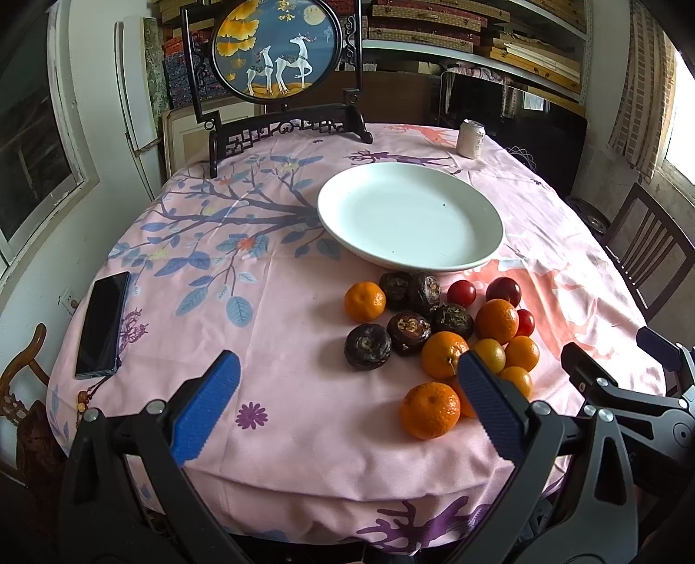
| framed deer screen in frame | Yes |
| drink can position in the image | (x=471, y=139) |
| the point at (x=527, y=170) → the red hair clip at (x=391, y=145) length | No red hair clip in this image |
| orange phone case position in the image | Not in this picture |
